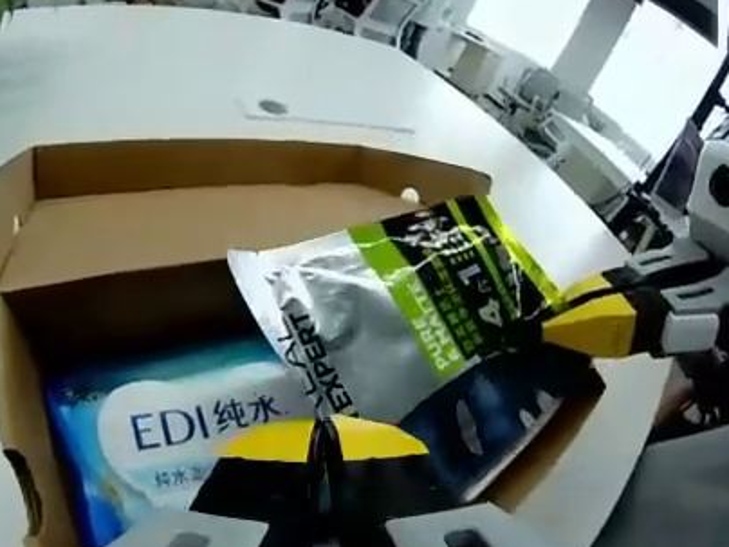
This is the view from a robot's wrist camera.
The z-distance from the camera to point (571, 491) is 25 cm.
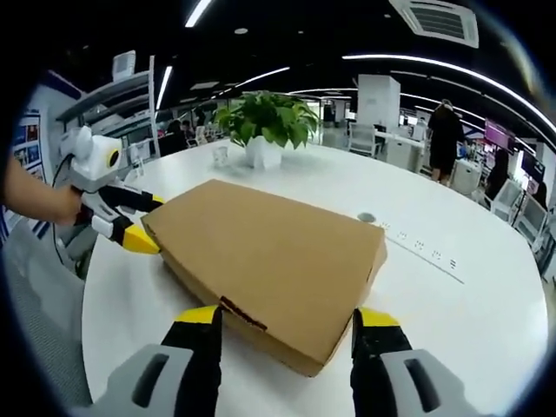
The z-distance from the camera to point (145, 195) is 23 cm.
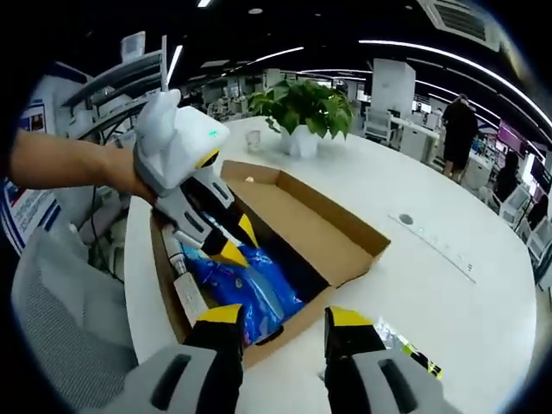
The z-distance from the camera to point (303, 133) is 59 cm.
